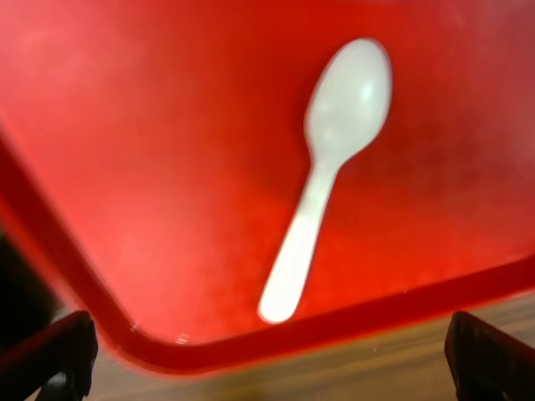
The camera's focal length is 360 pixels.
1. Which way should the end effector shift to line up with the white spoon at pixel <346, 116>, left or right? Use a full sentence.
Measured against the claw, the white spoon at pixel <346, 116> lies right.
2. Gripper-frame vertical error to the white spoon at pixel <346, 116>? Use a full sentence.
The gripper's vertical error to the white spoon at pixel <346, 116>, expressed in its own frame, is 3.6 centimetres up.
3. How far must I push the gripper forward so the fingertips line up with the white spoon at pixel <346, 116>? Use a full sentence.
Depth-wise, along the approach, the white spoon at pixel <346, 116> lies in front of the fingers by 8.8 centimetres.
